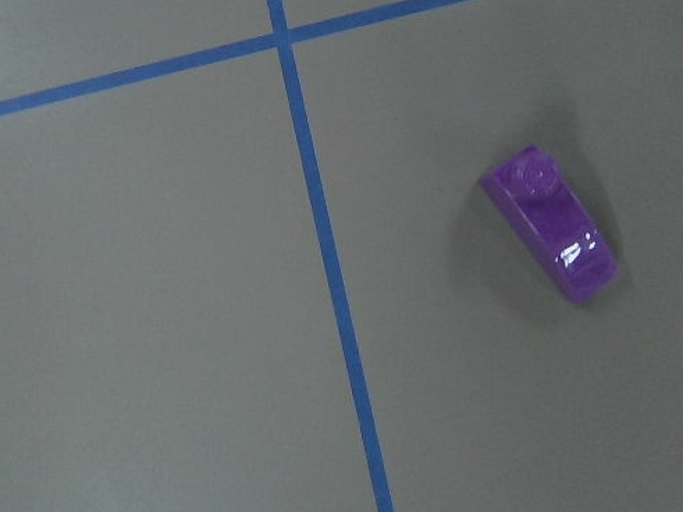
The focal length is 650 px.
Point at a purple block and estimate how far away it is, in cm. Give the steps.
Location: (529, 191)
Opposite edges: (508, 160), (601, 287)
Span in pixels = sqrt((601 - 508)**2 + (287 - 160)**2) = 157 px
Physical span ~ 9.5 cm
Distance = focal length * physical span / span in pixels = 650 * 9.5 / 157 = 39.3 cm
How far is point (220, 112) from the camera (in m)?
0.436
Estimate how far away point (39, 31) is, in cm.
45.0
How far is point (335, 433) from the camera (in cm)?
41.9
